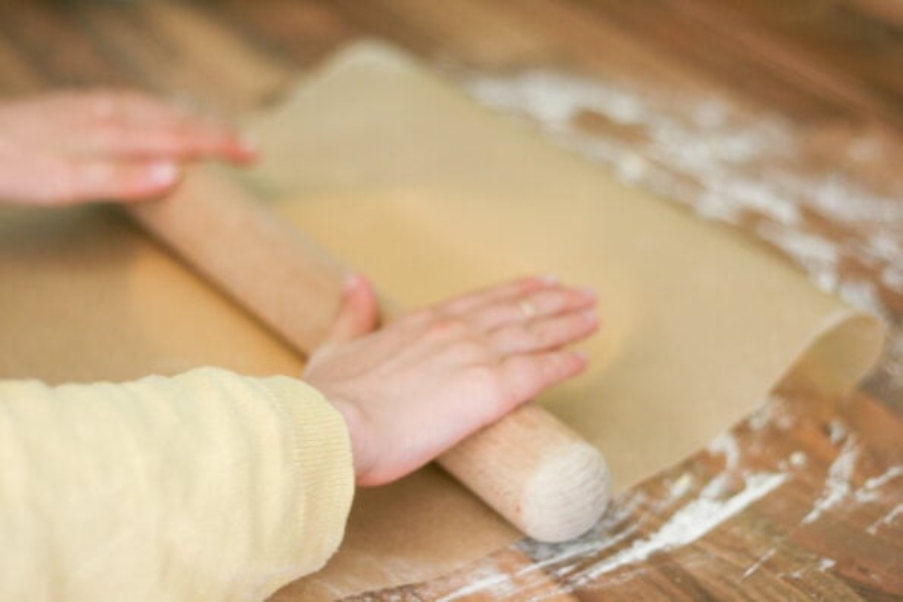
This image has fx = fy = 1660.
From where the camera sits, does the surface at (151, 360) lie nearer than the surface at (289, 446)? Nope.
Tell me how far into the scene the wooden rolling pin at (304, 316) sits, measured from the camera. 901 mm.
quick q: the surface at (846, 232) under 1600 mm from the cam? Yep.
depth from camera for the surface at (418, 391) 800 mm.
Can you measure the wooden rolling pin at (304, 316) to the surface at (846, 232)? 359 mm.
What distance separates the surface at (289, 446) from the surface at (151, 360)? 191 mm.
